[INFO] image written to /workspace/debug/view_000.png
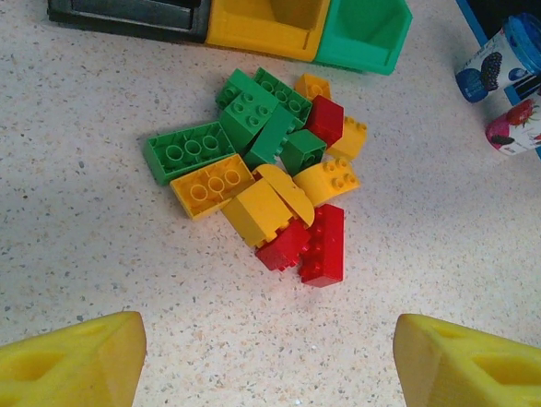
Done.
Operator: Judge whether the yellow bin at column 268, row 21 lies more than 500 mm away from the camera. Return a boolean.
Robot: false
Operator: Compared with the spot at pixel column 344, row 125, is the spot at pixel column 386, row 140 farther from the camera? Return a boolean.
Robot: true
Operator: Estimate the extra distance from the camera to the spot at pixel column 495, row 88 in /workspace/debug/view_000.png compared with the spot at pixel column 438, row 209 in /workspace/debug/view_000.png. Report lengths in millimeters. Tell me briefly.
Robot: It's 109 mm deeper.
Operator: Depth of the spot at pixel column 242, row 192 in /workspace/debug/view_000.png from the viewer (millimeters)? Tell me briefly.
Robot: The spot at pixel column 242, row 192 in /workspace/debug/view_000.png sits about 269 mm away.
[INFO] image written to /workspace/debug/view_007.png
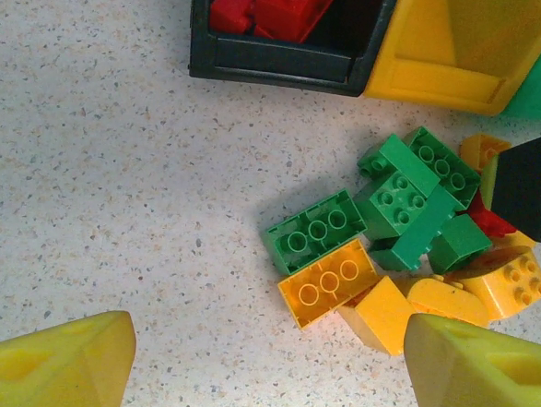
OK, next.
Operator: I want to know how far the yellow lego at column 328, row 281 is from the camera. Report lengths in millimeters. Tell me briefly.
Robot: 232 mm or so.
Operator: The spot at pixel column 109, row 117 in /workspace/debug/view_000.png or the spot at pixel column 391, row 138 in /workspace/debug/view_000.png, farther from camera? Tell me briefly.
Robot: The spot at pixel column 391, row 138 in /workspace/debug/view_000.png is the farther one.
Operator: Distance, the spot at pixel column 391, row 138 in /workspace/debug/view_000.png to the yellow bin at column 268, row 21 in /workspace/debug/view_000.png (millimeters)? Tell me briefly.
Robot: The distance is about 203 mm.
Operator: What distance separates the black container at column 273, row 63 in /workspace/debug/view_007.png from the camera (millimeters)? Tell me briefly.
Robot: The camera is 229 mm from the black container at column 273, row 63 in /workspace/debug/view_007.png.
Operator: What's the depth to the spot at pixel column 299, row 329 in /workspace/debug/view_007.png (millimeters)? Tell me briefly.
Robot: About 216 mm from the camera.
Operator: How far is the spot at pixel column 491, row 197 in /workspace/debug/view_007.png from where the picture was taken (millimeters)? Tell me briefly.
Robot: Around 221 mm.
